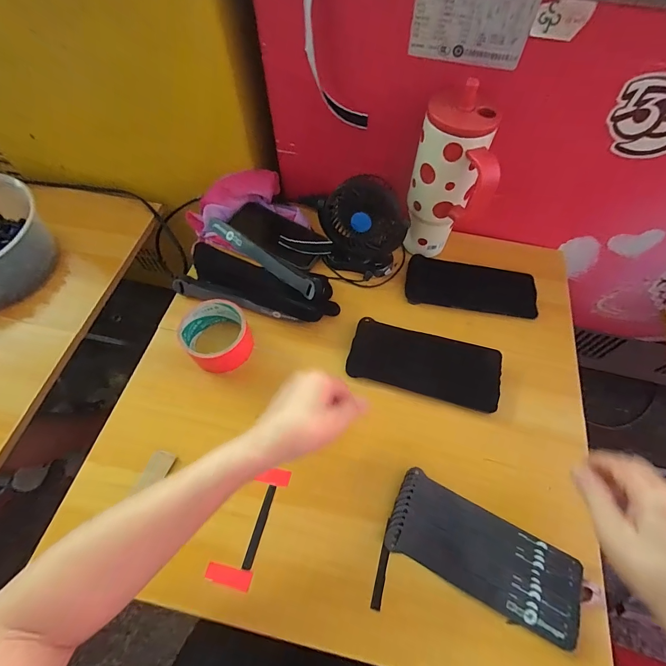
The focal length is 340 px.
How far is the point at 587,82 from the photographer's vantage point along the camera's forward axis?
507mm

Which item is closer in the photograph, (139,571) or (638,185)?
(139,571)

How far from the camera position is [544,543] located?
1.169 ft

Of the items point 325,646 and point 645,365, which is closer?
point 325,646

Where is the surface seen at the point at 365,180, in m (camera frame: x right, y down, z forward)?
(0.045, -0.207, 0.473)

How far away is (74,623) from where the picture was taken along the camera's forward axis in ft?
0.837

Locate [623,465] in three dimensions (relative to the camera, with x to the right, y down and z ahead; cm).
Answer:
(25.0, 11.4, 28.3)

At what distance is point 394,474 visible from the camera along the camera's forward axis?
402 mm

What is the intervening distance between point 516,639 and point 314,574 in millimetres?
208

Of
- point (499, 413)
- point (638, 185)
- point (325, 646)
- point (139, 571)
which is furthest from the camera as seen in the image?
point (638, 185)

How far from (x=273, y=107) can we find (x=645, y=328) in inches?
33.56

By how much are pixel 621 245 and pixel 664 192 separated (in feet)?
0.277

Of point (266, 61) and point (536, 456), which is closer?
point (536, 456)

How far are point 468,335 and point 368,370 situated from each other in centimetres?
15.8

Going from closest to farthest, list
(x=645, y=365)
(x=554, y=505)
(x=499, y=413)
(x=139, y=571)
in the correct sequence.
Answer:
(x=139, y=571) → (x=554, y=505) → (x=499, y=413) → (x=645, y=365)

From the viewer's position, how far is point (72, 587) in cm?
25.0

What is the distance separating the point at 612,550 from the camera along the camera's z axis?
255 mm

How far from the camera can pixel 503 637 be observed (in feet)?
1.059

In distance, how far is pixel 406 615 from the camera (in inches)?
13.50

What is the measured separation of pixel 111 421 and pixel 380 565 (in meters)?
0.369

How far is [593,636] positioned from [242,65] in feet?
2.647

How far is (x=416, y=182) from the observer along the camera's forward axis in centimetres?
47.4

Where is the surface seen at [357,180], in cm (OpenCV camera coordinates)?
(3.5, -20.6, 47.1)
